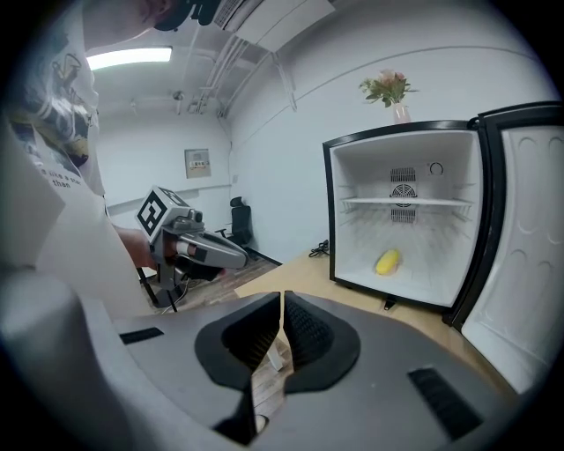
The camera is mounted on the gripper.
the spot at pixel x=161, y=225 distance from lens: 0.5 feet
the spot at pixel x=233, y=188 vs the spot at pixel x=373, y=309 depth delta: 7.1 feet
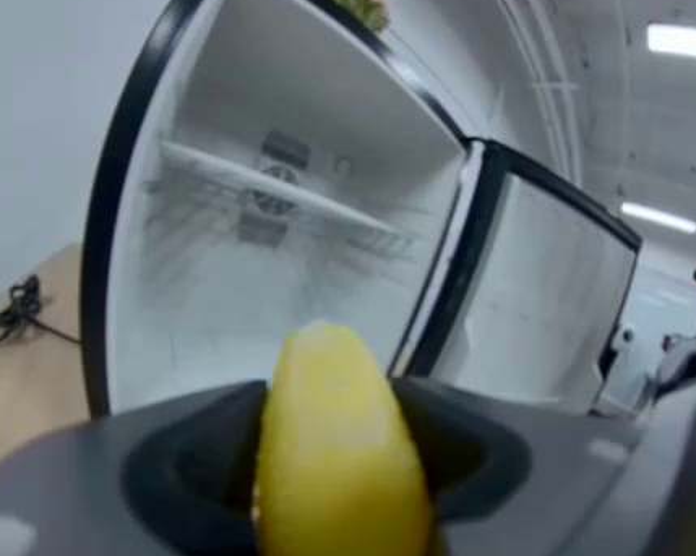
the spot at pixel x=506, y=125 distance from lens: 6.1 feet
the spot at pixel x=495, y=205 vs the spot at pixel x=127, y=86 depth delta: 0.7 feet
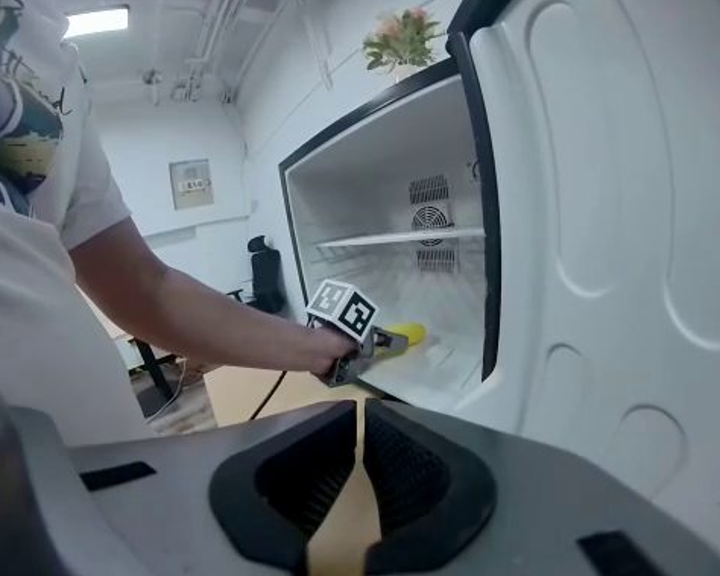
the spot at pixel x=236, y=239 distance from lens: 8.2 feet
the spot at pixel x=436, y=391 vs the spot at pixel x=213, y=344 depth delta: 0.3 feet
